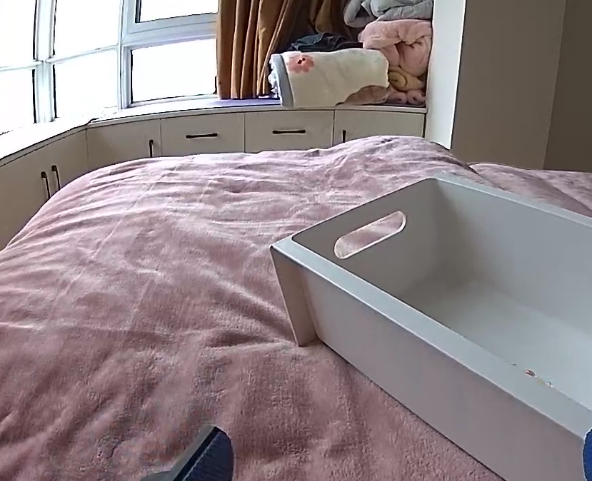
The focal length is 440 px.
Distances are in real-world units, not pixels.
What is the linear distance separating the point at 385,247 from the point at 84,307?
30.8cm

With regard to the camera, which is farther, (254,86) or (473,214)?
(254,86)

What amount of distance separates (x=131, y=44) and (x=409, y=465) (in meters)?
2.47

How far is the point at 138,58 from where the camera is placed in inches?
87.13

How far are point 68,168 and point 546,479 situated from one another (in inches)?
71.06

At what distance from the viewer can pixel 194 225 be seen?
570mm

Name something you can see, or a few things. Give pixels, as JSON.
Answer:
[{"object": "bracelets", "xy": [533, 375]}]

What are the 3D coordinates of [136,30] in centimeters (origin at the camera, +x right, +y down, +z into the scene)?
(-92.9, -115.2, 210.3)

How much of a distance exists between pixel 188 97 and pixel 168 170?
163.8 cm

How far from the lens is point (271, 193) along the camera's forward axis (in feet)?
2.26

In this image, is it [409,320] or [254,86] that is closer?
[409,320]

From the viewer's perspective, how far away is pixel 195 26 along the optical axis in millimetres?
2114

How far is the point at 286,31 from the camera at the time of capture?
1937 millimetres

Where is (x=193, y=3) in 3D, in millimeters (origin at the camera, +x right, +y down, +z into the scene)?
(-621, -1278, 2090)

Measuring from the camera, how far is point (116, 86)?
225.0 centimetres

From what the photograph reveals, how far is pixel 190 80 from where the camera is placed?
7.465 ft

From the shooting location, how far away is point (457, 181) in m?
0.38

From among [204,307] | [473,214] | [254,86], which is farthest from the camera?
[254,86]
